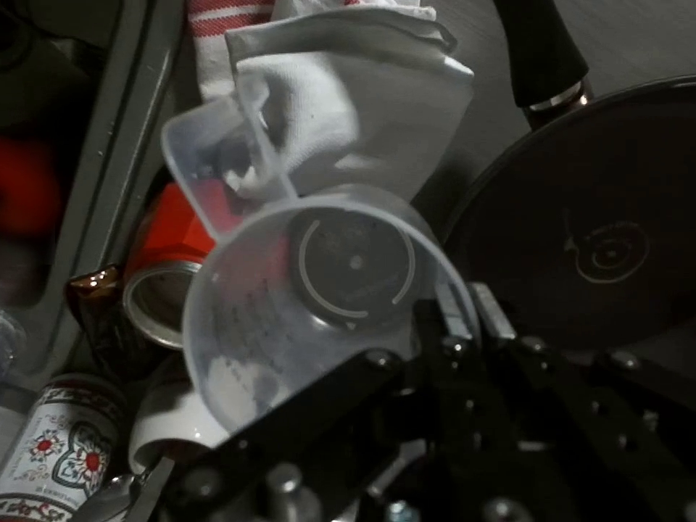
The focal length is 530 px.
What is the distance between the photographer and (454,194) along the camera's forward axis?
15.96 inches

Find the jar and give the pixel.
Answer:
[322,319]

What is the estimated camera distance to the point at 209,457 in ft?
0.30

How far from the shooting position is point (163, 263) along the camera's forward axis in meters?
0.32

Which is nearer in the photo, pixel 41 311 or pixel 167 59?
pixel 167 59

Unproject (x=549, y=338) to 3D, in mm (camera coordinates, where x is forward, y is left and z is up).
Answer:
(480, -183, -70)

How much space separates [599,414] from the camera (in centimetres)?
9.6

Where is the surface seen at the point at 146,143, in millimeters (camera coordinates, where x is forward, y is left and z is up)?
(399, 149, 87)

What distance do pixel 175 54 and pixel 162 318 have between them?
0.18 m

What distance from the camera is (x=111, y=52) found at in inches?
14.31

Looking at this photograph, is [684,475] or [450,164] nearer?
[684,475]

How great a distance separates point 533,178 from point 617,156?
58 mm

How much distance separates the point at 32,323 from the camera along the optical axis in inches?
19.99

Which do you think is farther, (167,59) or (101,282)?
(101,282)

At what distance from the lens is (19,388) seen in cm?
55.7

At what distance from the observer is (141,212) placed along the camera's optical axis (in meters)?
0.43

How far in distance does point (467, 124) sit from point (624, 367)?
0.28 m

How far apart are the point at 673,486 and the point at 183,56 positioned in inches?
14.34
